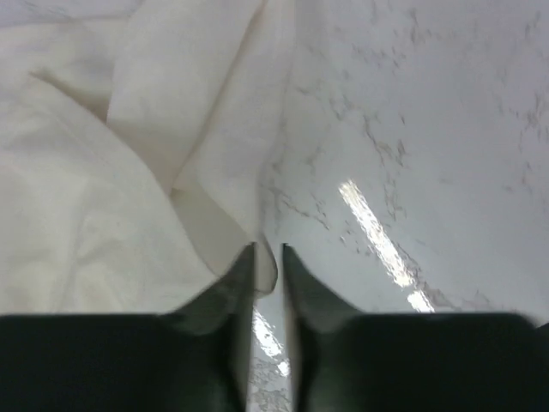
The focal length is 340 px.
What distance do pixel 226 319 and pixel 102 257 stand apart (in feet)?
0.694

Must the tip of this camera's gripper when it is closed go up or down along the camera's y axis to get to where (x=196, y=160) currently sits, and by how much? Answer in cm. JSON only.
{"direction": "up", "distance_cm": 5.6}

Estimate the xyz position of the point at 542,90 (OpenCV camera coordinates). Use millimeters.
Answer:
(193, -83, 238)

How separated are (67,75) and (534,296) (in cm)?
41.8

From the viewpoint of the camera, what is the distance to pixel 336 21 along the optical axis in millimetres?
252

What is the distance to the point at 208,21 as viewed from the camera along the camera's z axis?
232mm

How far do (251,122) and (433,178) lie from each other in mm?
145

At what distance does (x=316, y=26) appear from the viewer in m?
0.254

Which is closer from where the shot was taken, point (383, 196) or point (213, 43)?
point (213, 43)

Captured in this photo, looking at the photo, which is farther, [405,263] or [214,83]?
[405,263]

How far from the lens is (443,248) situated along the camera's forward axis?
257 mm

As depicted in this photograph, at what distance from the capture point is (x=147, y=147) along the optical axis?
9.62 inches

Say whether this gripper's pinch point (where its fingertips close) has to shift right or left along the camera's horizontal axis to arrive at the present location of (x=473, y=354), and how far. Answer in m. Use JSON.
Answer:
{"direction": "right", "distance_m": 0.021}

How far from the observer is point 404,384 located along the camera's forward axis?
3.0cm

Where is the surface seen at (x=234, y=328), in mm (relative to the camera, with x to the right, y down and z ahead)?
(-8, 26, 72)

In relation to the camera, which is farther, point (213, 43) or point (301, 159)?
point (301, 159)

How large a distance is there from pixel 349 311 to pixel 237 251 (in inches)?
7.66

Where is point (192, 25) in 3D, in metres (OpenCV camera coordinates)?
(-0.056, -0.126, 0.230)

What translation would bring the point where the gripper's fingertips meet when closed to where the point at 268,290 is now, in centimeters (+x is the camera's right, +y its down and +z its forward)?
(-0.1, 4.8, 12.8)

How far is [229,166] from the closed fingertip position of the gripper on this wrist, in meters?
0.123

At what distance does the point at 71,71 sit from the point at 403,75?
10.71 inches

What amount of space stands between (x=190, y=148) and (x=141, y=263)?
0.092m

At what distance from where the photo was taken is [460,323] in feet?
0.109

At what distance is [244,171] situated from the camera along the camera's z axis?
0.853 ft

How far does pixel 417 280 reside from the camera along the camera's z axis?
26.3 centimetres
